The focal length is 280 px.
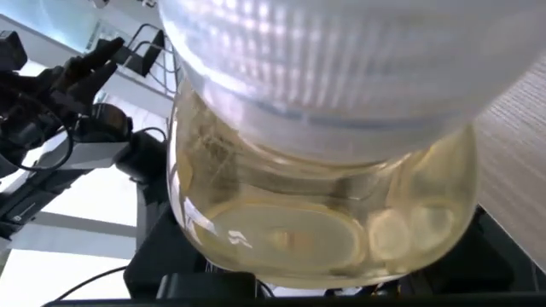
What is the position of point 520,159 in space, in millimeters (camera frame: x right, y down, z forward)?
(215, 6, 239)

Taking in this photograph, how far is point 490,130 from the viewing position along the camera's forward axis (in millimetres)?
264

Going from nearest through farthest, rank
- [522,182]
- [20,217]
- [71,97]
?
1. [522,182]
2. [71,97]
3. [20,217]

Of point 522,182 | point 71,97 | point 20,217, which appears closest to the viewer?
point 522,182

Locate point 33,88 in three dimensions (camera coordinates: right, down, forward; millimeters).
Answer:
(-332, -90, 385)

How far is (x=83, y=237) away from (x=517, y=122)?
1.819m

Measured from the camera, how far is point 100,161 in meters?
0.449

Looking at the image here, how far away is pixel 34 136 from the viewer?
1.336 ft

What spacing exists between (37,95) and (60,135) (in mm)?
66

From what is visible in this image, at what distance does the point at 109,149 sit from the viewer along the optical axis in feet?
1.483

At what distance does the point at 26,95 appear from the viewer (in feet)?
1.260

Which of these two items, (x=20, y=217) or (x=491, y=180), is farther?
(x=20, y=217)

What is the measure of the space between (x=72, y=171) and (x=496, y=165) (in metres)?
0.574

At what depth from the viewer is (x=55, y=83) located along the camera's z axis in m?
0.378

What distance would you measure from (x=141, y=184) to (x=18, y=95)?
0.227m

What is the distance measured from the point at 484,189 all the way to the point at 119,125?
50.3 centimetres

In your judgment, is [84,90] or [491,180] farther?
[84,90]

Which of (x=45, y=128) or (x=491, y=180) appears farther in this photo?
(x=45, y=128)

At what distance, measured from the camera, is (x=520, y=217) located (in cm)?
22.5

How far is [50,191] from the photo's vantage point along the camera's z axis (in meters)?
0.467

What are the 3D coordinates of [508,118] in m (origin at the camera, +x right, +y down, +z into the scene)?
(0.219, -0.032, 0.257)

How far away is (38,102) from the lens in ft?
1.277

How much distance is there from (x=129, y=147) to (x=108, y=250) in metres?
1.440
